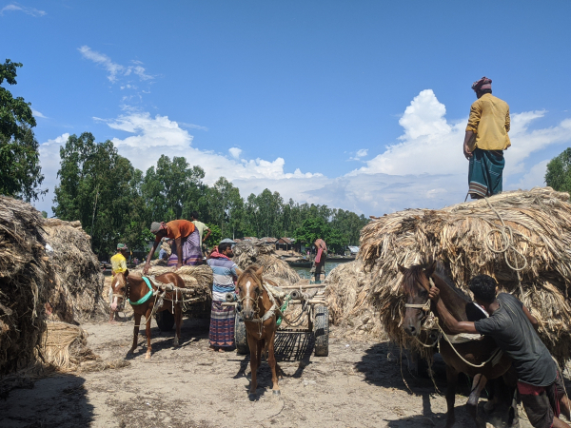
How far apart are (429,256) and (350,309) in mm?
5952

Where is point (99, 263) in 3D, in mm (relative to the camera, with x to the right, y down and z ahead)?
(-6231, 1674, 12851)

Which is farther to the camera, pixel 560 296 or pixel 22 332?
pixel 560 296

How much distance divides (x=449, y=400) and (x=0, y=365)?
4.96 metres

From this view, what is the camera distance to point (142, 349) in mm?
8811

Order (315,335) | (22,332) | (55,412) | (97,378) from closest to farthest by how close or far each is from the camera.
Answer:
(22,332), (55,412), (97,378), (315,335)

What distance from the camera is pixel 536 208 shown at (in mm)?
5944

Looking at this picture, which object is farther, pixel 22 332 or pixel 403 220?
pixel 403 220

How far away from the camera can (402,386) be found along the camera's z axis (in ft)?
21.9

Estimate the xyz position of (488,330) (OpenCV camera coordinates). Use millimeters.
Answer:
(1965, 1135, 3998)

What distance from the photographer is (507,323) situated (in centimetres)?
396

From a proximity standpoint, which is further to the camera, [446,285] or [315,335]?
[315,335]

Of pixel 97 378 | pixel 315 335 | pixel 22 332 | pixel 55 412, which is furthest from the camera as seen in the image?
pixel 315 335

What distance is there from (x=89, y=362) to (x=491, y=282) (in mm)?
6833

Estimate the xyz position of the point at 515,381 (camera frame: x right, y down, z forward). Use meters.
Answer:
(2.43, 1.79, 4.40)

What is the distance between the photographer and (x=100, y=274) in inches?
508

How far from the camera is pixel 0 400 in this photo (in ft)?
17.5

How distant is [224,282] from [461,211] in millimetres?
4919

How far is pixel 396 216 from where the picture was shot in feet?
20.6

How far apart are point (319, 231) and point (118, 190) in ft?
130

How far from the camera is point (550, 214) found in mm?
5946

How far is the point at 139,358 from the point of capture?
319 inches

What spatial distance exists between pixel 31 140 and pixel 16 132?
23774 mm
